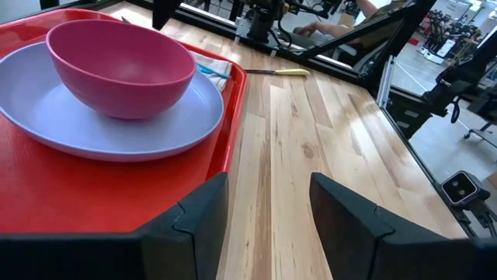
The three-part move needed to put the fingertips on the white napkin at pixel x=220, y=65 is 7.1 centimetres to the left, 2.8 centimetres up and 42.3 centimetres forward.
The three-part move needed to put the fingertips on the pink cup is 18.0 centimetres to the left, 3.5 centimetres up and 25.6 centimetres forward.
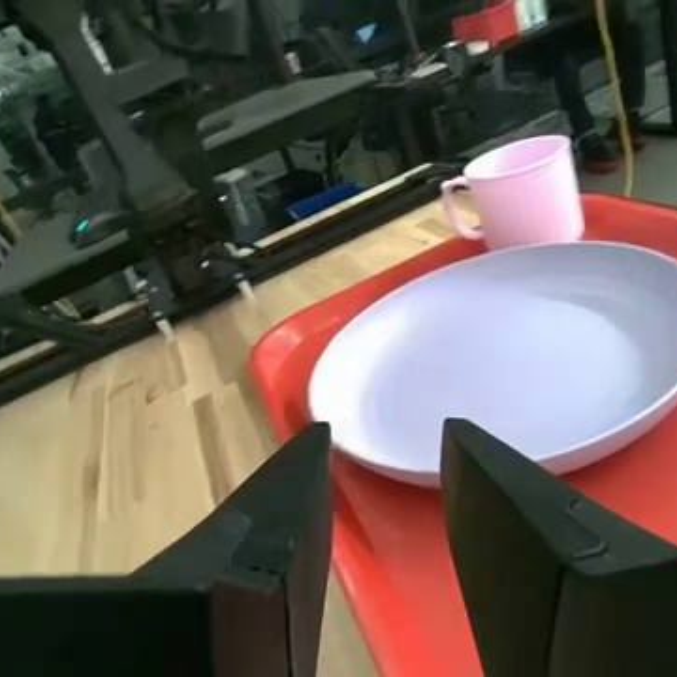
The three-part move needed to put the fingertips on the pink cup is 14.6 centimetres to the right, 0.5 centimetres up and 40.2 centimetres forward.
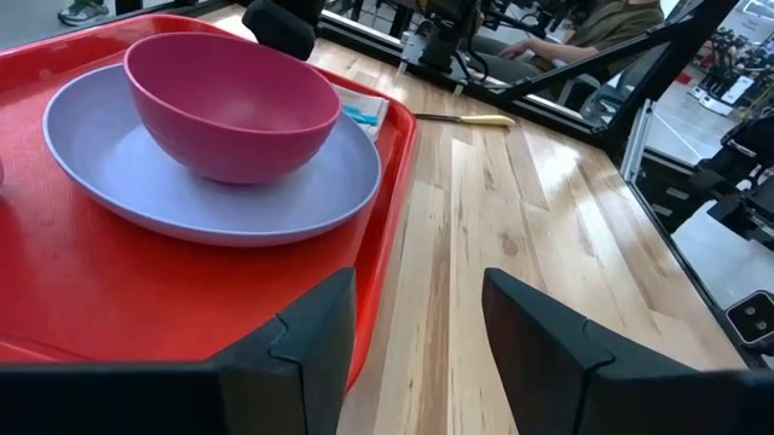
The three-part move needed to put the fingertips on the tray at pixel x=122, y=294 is 16.5 centimetres to the left, 6.1 centimetres down and 9.9 centimetres forward.
